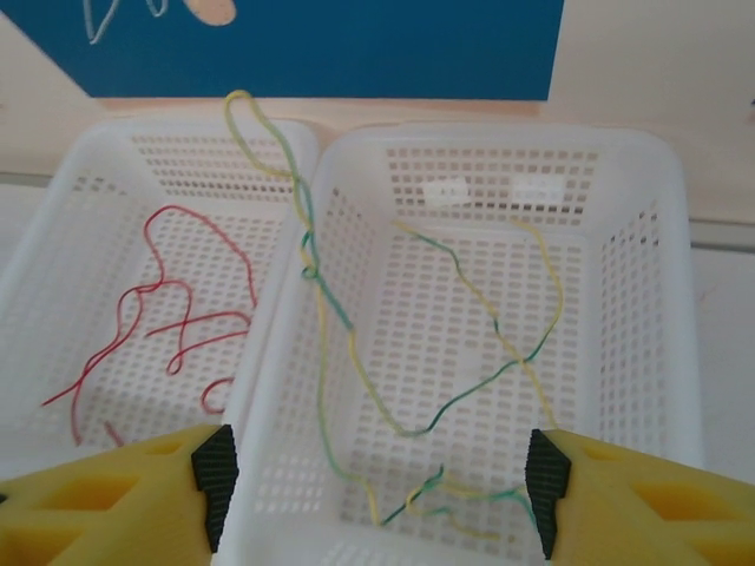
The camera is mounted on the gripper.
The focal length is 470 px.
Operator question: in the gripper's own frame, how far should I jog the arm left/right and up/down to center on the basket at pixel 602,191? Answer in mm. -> 174 mm to the right and 26 mm down
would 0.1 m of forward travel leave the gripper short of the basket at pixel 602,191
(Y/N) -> Y
